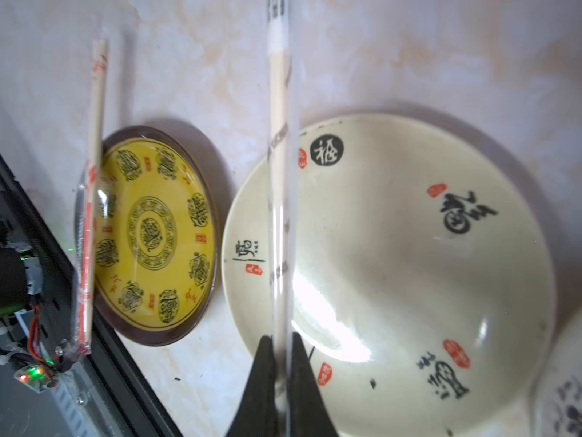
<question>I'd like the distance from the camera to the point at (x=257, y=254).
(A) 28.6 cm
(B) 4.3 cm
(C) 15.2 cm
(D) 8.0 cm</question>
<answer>C</answer>
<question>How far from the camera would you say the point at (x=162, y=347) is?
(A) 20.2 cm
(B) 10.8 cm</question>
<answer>A</answer>
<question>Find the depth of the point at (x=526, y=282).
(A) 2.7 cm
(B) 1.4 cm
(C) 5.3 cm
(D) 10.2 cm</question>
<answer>D</answer>
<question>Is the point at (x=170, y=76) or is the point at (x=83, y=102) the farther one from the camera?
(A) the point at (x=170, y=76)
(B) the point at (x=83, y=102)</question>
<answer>B</answer>
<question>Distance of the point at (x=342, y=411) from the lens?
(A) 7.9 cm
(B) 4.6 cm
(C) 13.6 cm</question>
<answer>C</answer>
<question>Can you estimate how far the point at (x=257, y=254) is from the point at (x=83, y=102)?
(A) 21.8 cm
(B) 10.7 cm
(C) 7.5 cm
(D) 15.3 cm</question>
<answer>A</answer>
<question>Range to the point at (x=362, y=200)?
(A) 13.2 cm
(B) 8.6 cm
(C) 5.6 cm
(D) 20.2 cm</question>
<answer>A</answer>
